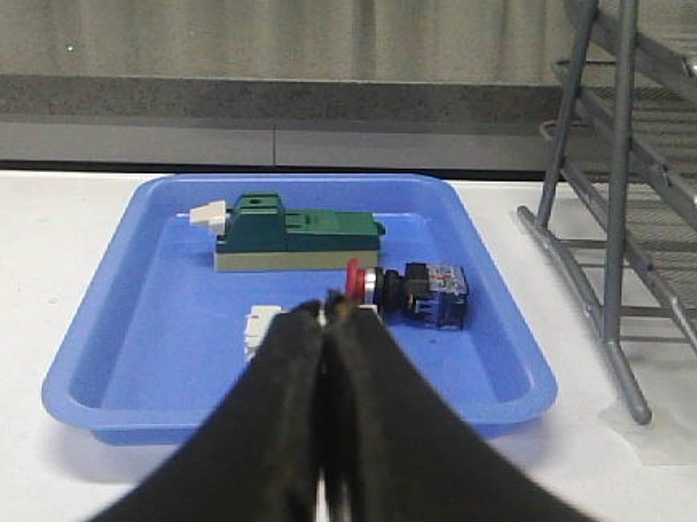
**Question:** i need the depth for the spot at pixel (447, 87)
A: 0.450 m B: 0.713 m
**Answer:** B

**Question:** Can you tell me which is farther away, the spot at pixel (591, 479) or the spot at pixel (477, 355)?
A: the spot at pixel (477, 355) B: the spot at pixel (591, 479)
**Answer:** A

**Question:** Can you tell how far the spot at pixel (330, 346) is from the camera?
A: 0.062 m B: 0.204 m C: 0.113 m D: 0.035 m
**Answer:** C

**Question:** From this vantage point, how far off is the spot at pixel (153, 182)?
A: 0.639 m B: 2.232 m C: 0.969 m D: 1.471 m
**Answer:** A

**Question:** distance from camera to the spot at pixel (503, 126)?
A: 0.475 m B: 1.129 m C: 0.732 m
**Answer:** C

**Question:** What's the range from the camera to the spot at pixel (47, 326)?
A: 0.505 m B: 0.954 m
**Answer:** A

